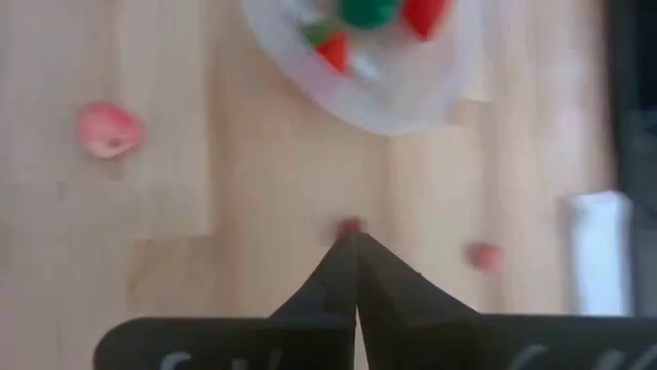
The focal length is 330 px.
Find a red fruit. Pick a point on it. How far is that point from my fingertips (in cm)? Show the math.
Where the fingertips would meet: at (357, 244), depth ≈ 10.9 cm
Red fruit: at (110, 130), depth ≈ 16.2 cm
Forward = object depth - fingertip depth = 16.2 - 10.9 = 5.3 cm
Right of the fingertips ≈ -11.6 cm
Down from the fingertips ≈ -4.7 cm
Total distance = √(forward² + right² + down²) = √(5.3² + (-11.6)² + (-4.7)²) = 13.6 cm
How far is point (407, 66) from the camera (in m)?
0.28
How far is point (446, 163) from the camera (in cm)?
29.7
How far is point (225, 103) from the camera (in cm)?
20.5
